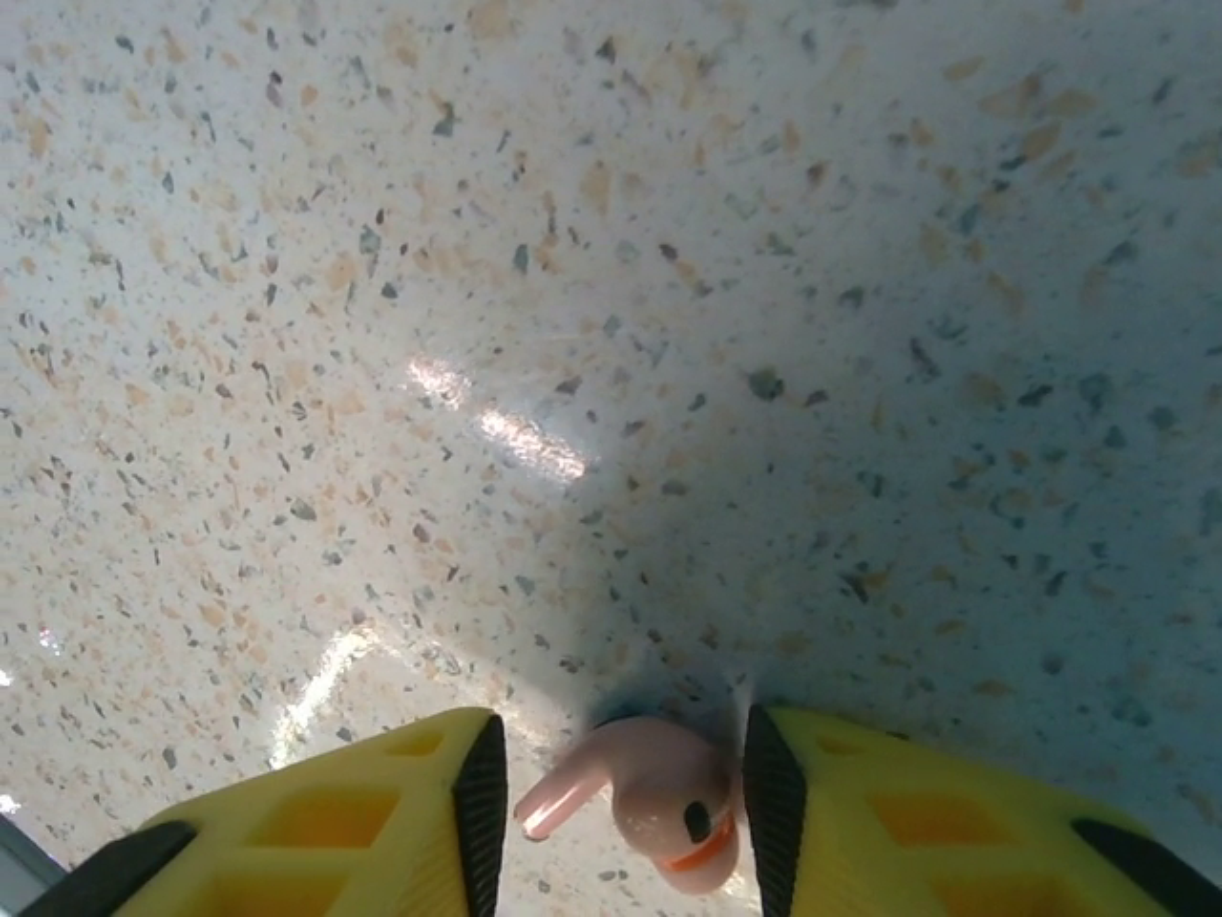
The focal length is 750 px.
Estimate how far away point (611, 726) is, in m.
0.10
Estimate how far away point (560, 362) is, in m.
0.09
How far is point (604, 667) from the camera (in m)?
0.10
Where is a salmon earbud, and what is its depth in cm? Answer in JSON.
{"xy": [659, 809], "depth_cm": 8.6}
